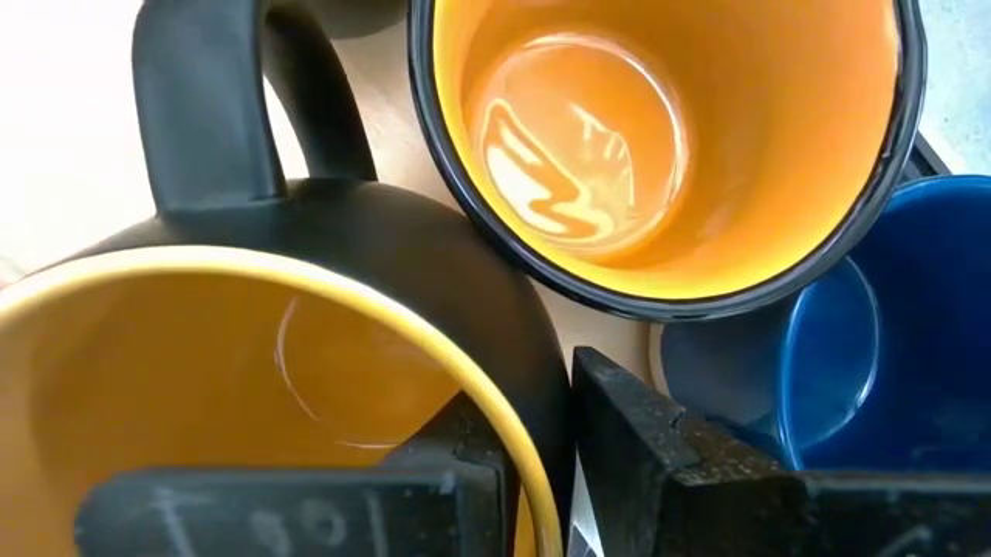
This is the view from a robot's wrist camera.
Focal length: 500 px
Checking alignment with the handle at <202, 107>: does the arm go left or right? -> Left
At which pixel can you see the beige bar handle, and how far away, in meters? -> Not found
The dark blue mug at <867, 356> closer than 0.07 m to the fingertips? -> Nope
